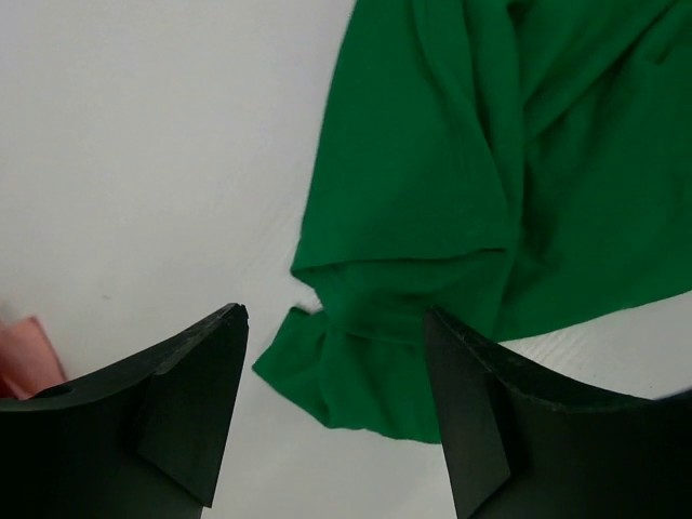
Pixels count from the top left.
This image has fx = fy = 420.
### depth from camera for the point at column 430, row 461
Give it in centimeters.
The point at column 430, row 461 appears at a camera distance of 26.0 cm.

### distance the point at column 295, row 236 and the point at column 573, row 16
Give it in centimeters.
The estimated distance from the point at column 573, row 16 to the point at column 295, row 236 is 18.4 cm.

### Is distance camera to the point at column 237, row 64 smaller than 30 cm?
yes

